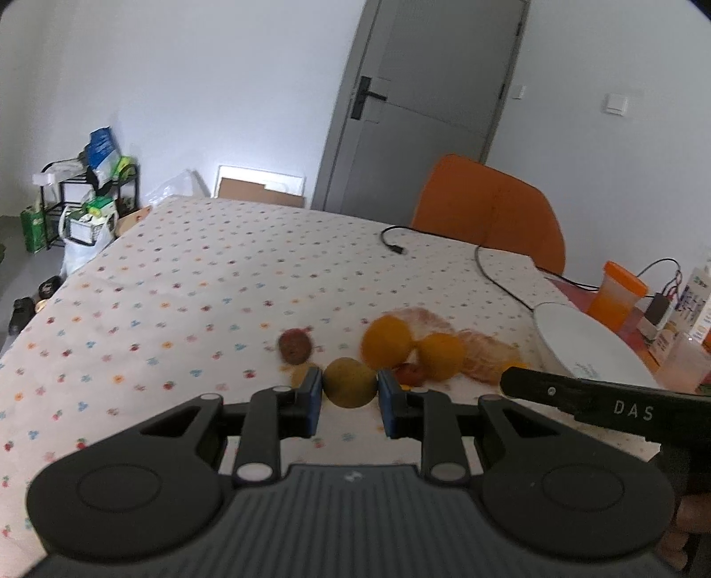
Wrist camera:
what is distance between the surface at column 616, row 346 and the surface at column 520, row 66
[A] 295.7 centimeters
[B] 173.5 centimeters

[B] 173.5 centimeters

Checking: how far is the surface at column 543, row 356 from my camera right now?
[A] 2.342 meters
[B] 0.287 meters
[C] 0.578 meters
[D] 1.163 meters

[B] 0.287 meters

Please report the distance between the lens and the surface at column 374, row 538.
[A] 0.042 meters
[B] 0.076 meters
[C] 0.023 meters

[A] 0.042 meters

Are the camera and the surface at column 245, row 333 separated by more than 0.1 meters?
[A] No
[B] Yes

[B] Yes

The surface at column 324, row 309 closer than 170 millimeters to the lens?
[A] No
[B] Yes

[A] No

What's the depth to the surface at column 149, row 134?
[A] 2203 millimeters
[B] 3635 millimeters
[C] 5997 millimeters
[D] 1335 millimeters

[D] 1335 millimeters

